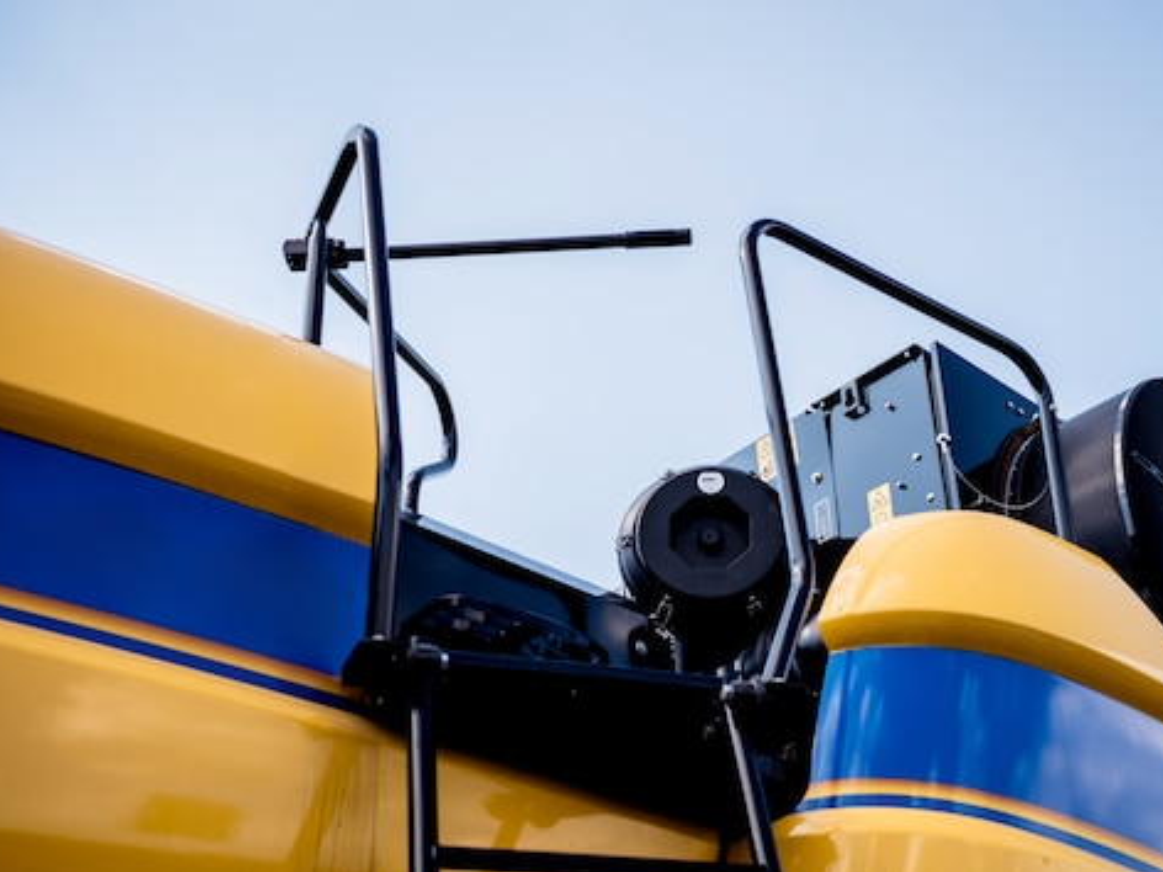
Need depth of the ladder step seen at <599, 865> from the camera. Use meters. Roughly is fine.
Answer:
2.0 meters
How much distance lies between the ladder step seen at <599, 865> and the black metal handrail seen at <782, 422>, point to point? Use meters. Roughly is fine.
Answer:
0.9 meters
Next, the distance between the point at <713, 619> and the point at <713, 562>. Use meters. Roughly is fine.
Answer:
0.1 meters
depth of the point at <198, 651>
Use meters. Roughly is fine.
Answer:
2.0 meters
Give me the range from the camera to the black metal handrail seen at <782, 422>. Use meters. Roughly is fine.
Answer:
2.6 meters
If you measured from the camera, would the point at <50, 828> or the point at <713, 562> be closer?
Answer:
the point at <50, 828>
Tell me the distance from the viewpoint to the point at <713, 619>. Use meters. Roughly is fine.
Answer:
2.9 meters
